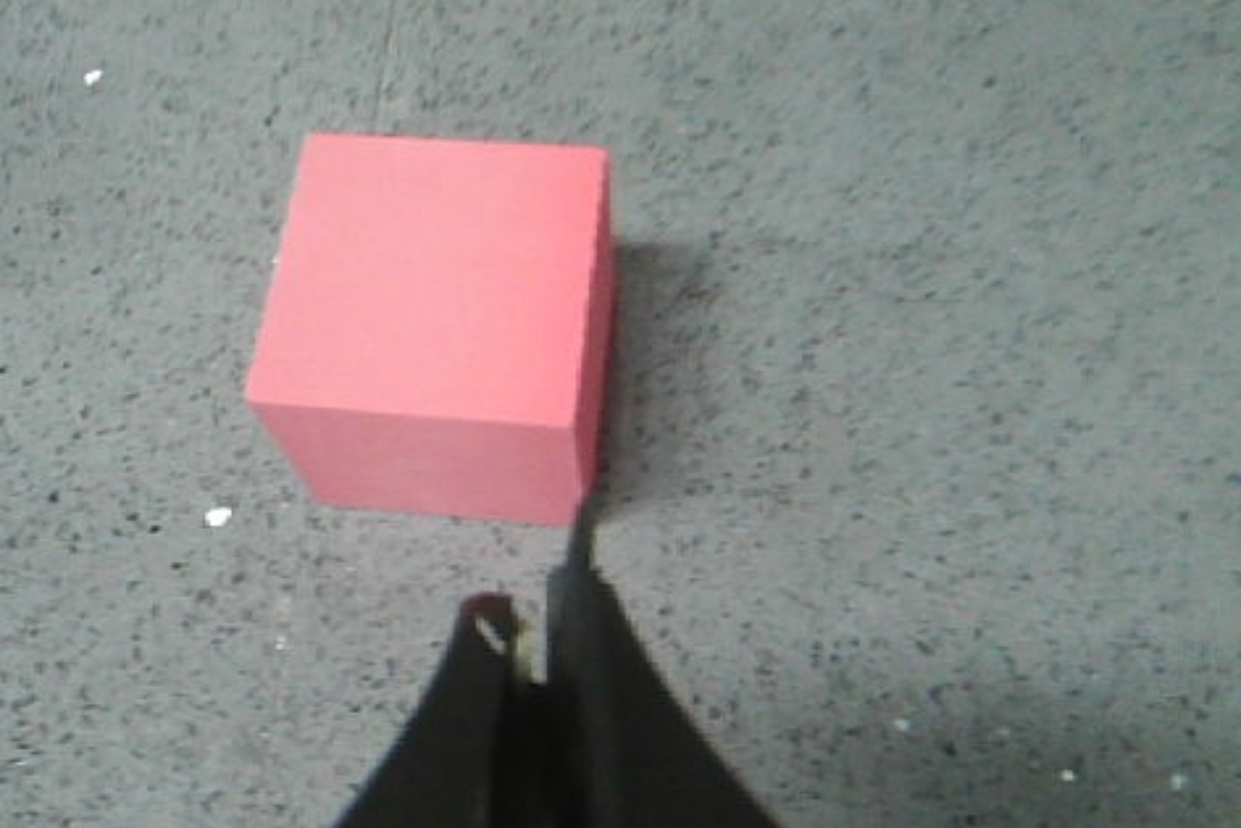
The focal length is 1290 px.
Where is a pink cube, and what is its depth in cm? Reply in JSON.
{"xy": [429, 366], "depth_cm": 23.9}
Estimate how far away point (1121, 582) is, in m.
0.269
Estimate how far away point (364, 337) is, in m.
0.242
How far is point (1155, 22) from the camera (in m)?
0.329
